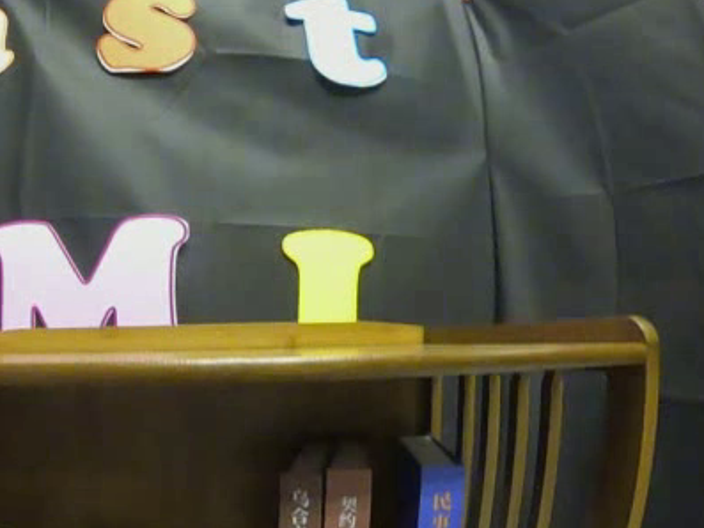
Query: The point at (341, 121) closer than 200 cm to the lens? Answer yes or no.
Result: yes
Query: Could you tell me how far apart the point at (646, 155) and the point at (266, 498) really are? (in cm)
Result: ~84.4 cm
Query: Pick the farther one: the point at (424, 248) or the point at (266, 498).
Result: the point at (424, 248)
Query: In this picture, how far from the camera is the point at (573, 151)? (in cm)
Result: ~101.7 cm
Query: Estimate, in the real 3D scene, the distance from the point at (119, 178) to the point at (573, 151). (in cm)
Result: ~80.6 cm
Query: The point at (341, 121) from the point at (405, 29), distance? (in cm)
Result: ~33.8 cm
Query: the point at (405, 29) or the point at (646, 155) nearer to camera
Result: the point at (646, 155)
